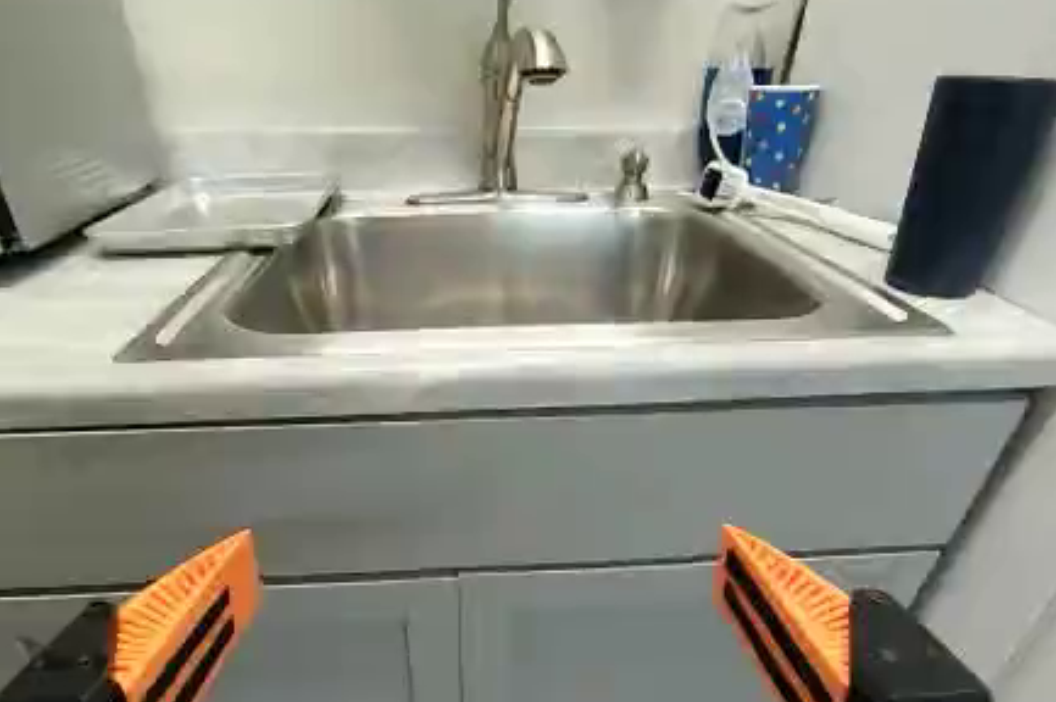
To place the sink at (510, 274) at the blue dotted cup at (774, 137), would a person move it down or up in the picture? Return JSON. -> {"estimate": "up"}
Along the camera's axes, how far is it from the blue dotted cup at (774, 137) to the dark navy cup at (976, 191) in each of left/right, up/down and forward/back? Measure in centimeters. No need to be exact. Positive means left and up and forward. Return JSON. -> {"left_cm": -1, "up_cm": -18, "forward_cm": -30}
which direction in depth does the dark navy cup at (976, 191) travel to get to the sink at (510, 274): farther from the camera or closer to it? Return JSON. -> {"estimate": "farther"}
